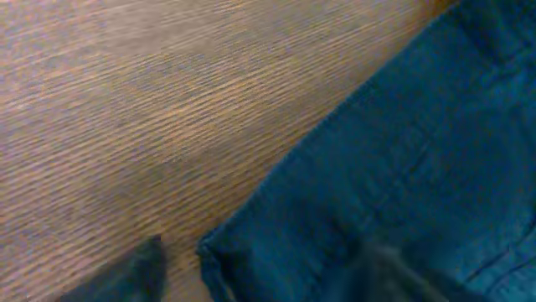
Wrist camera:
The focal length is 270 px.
What translation of the gripper, in its own frame, lands the fingertips on the fabric at (408, 175)?
Answer: 6.6 centimeters to the right, 0.6 centimeters up and 3.8 centimeters forward to reach the fabric at (408, 175).
